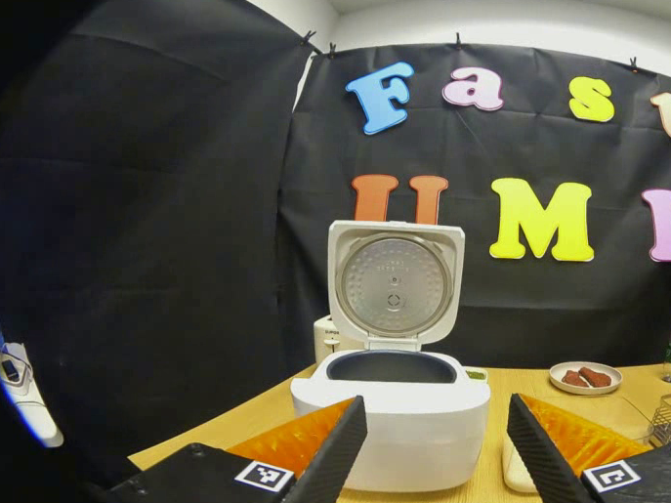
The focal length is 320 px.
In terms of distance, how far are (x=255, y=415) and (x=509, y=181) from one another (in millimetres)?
964

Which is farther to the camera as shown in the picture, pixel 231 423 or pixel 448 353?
pixel 448 353

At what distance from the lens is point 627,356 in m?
0.58

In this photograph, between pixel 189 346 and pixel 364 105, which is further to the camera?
pixel 364 105

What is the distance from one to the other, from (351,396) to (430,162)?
0.85 metres

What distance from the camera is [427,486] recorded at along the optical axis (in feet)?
0.83

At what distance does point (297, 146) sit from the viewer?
1.07 metres

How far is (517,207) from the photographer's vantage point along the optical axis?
80.4 centimetres

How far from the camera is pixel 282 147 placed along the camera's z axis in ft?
3.45

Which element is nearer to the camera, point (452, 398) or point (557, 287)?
point (452, 398)

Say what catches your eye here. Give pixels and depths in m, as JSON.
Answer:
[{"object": "white rice cooker", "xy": [392, 416], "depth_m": 0.260}]

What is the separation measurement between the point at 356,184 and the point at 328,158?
155 millimetres

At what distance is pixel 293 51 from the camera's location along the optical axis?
101.6 centimetres

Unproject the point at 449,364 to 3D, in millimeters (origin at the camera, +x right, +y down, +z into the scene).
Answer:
(170, 206, 440)

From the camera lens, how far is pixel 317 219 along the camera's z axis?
3.367ft

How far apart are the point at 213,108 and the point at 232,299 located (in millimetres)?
667

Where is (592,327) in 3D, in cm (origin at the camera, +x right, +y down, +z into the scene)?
(73.0, 26.2, 65.5)

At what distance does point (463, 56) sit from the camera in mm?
902
